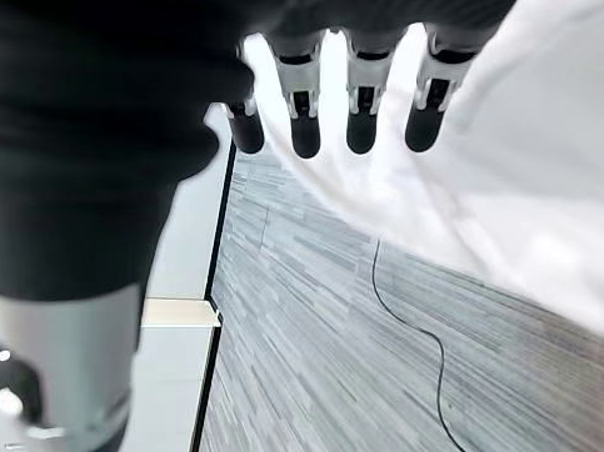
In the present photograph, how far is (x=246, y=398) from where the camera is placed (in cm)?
176.7

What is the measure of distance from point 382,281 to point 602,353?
0.496m

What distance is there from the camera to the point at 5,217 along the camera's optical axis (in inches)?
2.04

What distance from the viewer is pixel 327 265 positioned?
126.3 cm

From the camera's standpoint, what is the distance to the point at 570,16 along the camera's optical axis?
210 mm

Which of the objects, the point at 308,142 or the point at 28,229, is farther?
the point at 308,142

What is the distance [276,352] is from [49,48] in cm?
157.4

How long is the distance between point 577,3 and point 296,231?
128.7 centimetres

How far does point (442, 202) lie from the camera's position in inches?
8.80

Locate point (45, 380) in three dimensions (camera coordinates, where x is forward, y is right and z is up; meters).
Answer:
(0.061, -0.039, -0.024)

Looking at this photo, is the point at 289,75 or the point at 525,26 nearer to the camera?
the point at 289,75

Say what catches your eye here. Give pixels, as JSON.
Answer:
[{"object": "duvet", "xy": [592, 152]}]

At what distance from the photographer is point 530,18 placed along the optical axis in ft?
0.716

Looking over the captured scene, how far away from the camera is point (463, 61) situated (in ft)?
0.350

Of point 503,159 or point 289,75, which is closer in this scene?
point 289,75

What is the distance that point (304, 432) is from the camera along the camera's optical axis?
1.293 m

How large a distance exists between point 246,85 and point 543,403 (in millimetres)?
772

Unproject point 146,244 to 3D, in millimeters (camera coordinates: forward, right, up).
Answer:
(66, -26, -3)
